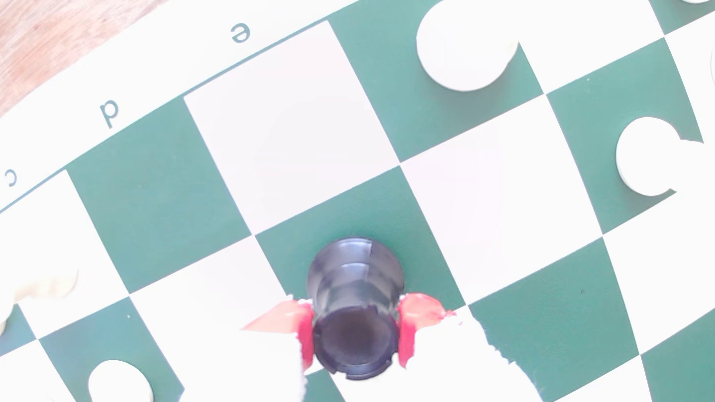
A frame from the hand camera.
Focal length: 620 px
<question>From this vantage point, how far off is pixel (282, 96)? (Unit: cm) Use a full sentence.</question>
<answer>The estimated depth of pixel (282, 96) from the camera is 13.8 centimeters.</answer>
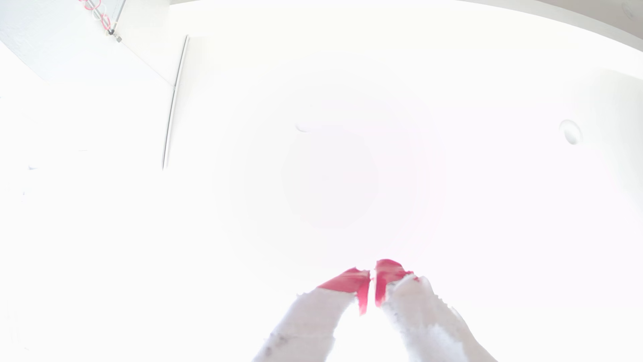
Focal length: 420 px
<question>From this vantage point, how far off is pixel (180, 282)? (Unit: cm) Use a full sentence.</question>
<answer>The estimated depth of pixel (180, 282) from the camera is 62.2 centimeters.</answer>
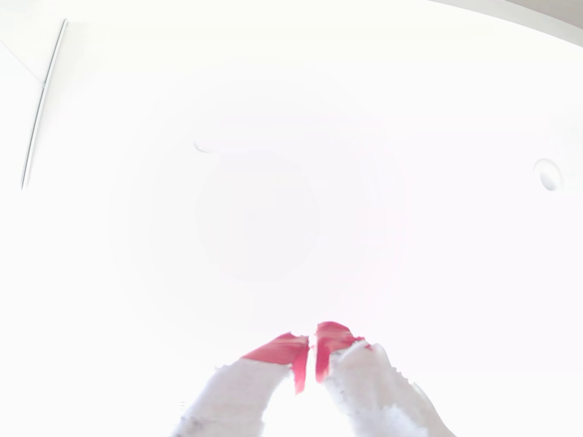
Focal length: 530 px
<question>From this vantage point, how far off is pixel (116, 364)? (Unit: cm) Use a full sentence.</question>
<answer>The estimated depth of pixel (116, 364) from the camera is 59.7 centimeters.</answer>
